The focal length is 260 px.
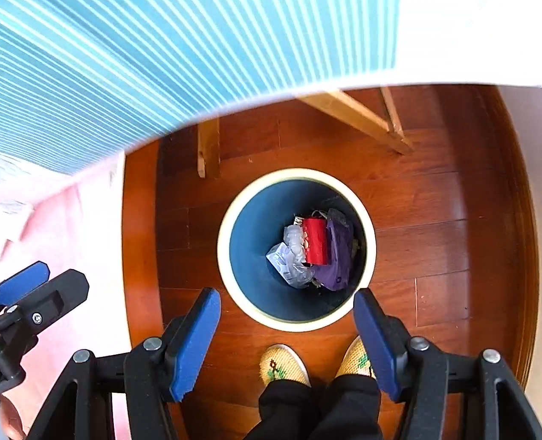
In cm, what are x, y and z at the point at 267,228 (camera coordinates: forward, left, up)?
(53.1, 0.7, -1.7)

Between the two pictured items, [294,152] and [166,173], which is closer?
[294,152]

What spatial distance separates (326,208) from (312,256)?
100 mm

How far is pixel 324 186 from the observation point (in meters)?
0.393

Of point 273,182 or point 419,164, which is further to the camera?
point 419,164

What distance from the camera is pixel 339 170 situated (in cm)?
61.0

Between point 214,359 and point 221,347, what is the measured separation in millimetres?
52

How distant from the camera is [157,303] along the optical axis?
1.850 feet

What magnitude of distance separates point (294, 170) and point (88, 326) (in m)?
0.437

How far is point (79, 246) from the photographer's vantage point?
36.3 centimetres

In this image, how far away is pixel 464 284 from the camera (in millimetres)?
479

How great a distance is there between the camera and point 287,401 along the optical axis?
0.461 metres

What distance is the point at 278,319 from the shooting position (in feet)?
1.213

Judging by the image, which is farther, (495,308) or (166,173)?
(166,173)

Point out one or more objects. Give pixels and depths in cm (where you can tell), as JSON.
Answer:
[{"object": "teal striped cloth", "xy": [124, 38]}, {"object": "red can", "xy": [316, 240], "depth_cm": 51.4}, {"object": "round bin", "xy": [231, 276], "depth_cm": 39.8}, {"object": "purple wrapper", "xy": [339, 251], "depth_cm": 48.4}]

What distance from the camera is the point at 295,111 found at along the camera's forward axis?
663mm

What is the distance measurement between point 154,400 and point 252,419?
0.793 m

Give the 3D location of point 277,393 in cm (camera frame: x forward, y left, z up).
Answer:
(48.8, -0.8, -38.3)
